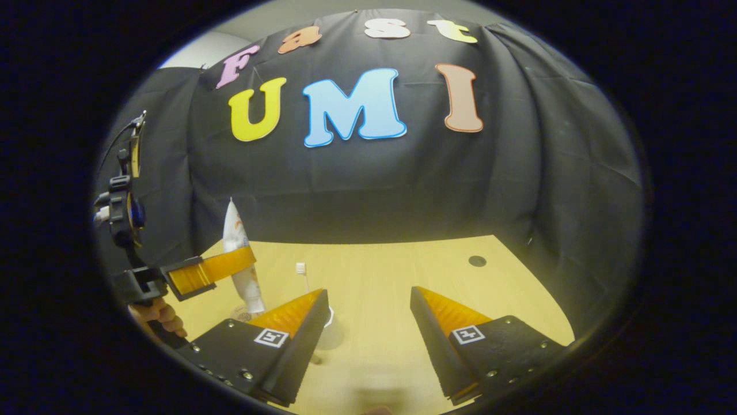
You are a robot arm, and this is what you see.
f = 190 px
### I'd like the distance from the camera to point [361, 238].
67 centimetres

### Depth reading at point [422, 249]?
53 centimetres

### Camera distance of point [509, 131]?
45 centimetres

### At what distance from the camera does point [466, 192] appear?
57 centimetres

